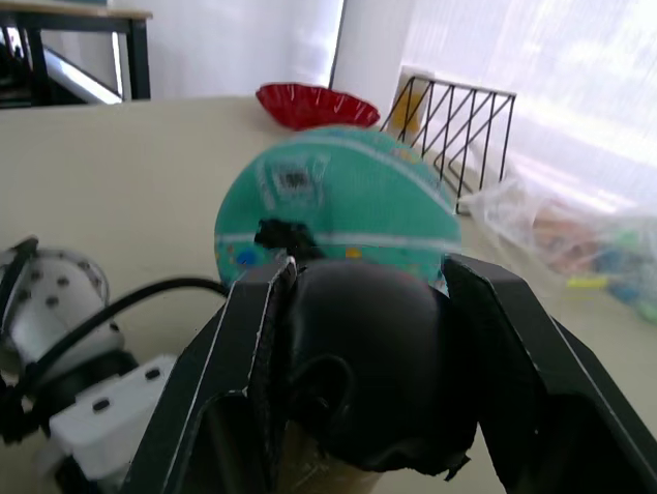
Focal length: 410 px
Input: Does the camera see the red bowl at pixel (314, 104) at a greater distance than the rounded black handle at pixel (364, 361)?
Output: yes
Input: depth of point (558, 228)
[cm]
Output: 52.8 centimeters
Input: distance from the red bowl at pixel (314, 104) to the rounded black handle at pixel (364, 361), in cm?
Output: 87.8 centimeters
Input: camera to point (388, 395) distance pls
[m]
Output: 0.065 meters
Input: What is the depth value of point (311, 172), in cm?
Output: 22.8 centimeters
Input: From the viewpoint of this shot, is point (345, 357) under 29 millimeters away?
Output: no
